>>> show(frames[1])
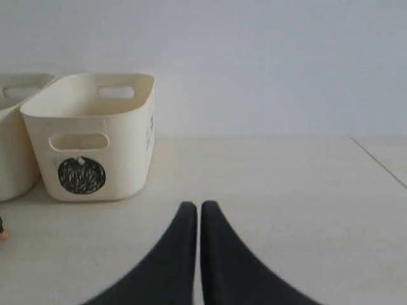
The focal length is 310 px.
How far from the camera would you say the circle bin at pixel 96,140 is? 46.7 centimetres.
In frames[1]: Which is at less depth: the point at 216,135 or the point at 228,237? The point at 228,237.
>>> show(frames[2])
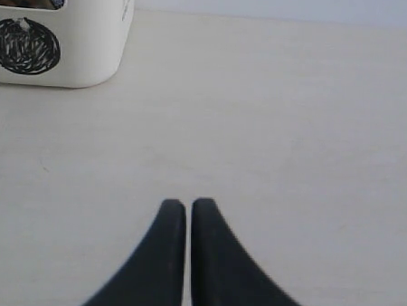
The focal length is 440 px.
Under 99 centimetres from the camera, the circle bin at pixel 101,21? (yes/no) Yes.
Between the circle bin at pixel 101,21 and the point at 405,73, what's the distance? 37.6 centimetres.
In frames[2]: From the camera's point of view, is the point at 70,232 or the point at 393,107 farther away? The point at 393,107.
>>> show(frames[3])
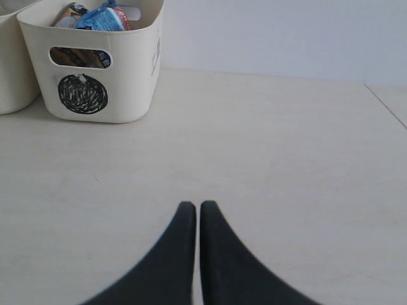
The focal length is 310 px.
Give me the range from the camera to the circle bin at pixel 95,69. 41.5 centimetres.
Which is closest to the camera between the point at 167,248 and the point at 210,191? The point at 167,248.
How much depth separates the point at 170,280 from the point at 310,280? 22.4 centimetres.
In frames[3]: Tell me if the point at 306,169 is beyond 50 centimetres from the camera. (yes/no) No.
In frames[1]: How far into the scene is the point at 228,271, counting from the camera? 7.2 centimetres.
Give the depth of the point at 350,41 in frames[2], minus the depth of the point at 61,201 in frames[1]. 12.6 centimetres.
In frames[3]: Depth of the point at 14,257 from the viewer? 28.9 centimetres.
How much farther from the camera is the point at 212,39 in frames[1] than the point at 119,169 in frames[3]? 20.8 centimetres.
